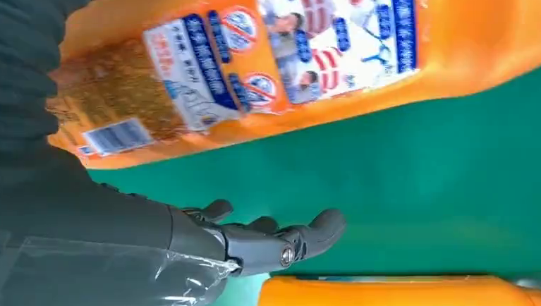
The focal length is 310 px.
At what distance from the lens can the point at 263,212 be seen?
26.9cm

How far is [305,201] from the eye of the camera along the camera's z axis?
0.843 ft

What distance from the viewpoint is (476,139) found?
0.205 m

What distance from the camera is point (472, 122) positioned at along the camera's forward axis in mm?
198

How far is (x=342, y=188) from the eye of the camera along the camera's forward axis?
0.244 m

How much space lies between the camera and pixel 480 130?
0.200m

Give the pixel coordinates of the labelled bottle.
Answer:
(285, 56)

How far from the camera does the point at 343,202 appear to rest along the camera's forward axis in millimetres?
252
